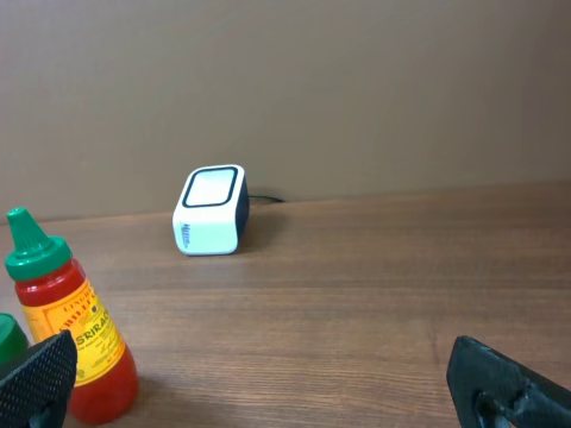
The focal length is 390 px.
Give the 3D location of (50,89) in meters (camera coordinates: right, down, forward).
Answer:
(-0.383, -0.203, 0.604)

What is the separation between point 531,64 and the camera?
51.2 cm

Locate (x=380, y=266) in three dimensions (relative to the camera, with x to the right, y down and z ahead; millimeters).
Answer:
(106, 60, 444)

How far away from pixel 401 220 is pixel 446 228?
59mm

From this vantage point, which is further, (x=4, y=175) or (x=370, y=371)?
(x=4, y=175)

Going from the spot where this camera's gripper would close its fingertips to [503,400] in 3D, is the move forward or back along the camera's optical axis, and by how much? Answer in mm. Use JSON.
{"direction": "back", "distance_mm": 18}

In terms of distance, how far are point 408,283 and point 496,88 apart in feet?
1.015

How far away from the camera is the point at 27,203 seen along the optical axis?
0.714 meters

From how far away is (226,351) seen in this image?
0.356 metres

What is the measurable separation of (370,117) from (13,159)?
630 millimetres

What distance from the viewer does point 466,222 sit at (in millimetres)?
505

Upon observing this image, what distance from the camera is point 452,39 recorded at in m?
0.508

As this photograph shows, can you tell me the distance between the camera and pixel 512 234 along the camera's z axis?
46.9cm

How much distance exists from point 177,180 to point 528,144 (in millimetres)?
535

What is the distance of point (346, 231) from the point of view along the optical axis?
0.529m

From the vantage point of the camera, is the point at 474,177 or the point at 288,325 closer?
the point at 288,325

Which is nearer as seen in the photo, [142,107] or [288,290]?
[288,290]

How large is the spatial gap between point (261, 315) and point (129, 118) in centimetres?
40.7

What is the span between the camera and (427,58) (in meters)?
0.522

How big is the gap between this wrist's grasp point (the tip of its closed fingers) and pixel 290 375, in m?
0.249

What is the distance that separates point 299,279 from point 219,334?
0.369ft

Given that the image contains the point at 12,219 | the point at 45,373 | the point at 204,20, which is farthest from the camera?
the point at 204,20

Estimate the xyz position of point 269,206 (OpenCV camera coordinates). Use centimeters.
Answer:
(-2.7, -1.3, 63.7)

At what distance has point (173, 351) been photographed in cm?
36.5

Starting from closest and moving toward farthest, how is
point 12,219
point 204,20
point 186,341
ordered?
1. point 12,219
2. point 186,341
3. point 204,20

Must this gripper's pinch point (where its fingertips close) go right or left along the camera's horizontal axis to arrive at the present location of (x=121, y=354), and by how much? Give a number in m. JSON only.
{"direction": "left", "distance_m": 0.123}

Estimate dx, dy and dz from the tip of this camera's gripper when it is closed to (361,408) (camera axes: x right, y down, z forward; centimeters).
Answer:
(6.1, 10.9, 19.2)
